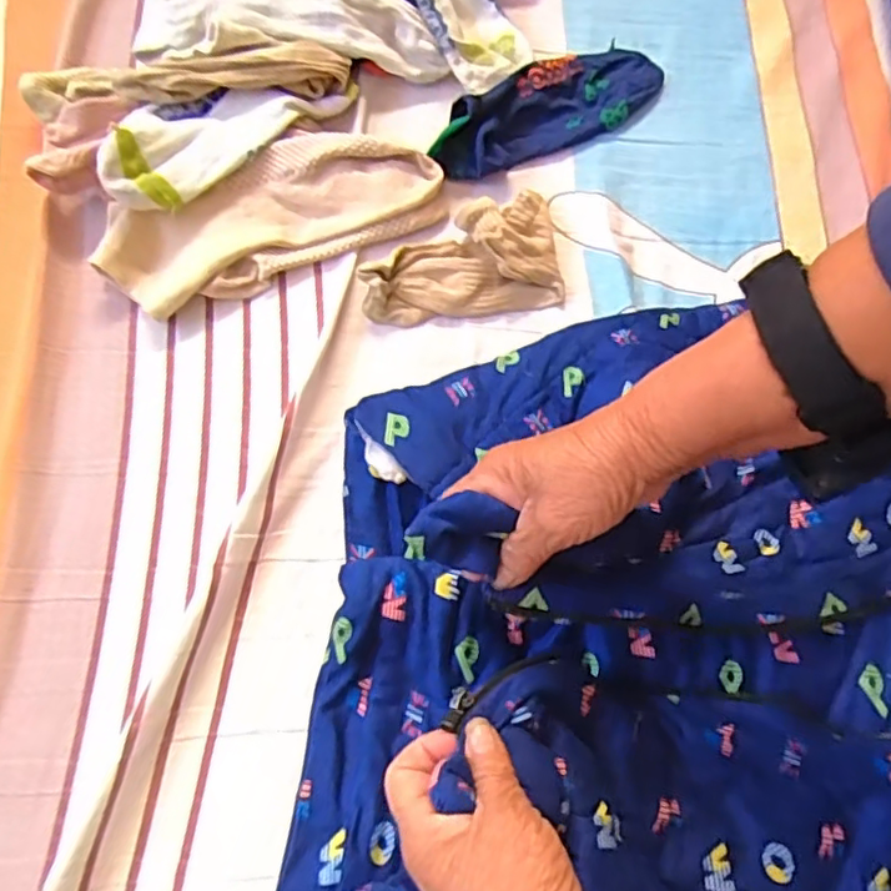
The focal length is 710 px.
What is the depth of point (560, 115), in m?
0.488
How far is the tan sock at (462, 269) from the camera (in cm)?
46.8
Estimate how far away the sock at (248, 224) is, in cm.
46.7
